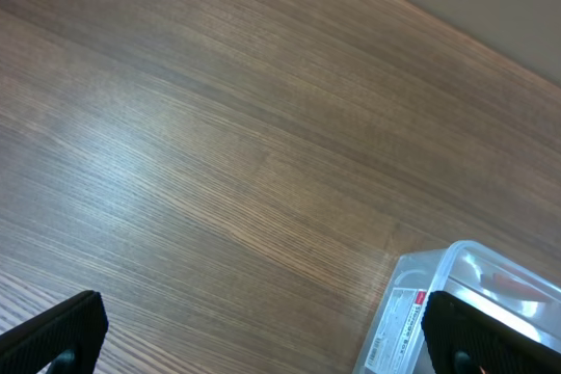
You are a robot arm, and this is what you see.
Query: do i go right to grab the container at pixel (x=497, y=296)? True or false?
Result: true
Query: In the gripper's own coordinates, how far up or down is the white label at pixel (x=399, y=318) from its approach axis? Answer in a sentence.
Result: The end-effector-frame vertical offset from the gripper line to the white label at pixel (x=399, y=318) comes out to 16.4 cm down.
Query: How far do I shift left or right to line up with the white label at pixel (x=399, y=318)? Answer in a sentence.
Result: The left/right gap between the gripper fingers and the white label at pixel (x=399, y=318) measures 11.9 cm right.
Query: Say the depth of the container at pixel (x=497, y=296). Answer in a sentence.
Result: The container at pixel (x=497, y=296) lies at roughly 36.9 cm from the camera.
Query: How far should I advance the hand so its fingertips are level with the white label at pixel (x=399, y=318)? Answer in a sentence.
Result: In the pointing direction, the distance still to close between the jaws and the white label at pixel (x=399, y=318) is 14.7 cm.
